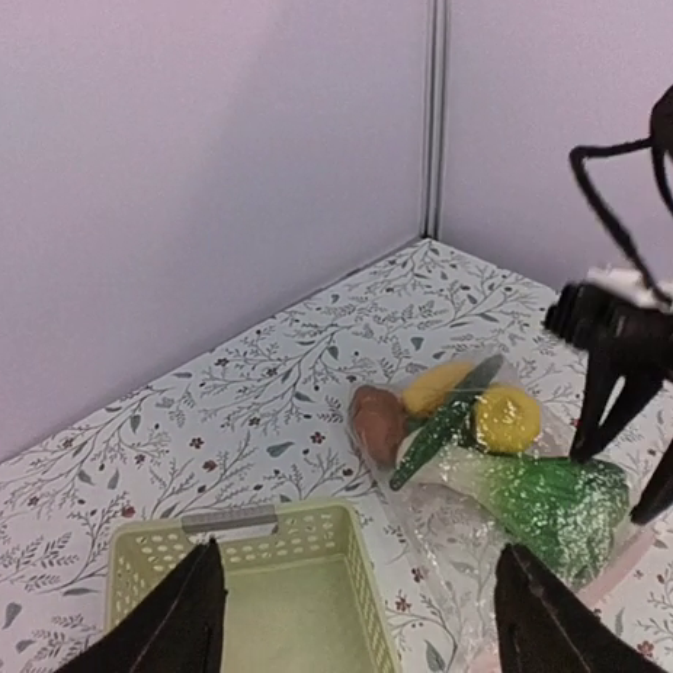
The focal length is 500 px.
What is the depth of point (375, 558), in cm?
42.7
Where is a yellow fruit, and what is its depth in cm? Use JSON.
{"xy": [505, 410], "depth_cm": 46.2}
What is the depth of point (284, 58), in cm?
59.9
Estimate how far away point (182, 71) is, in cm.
50.4
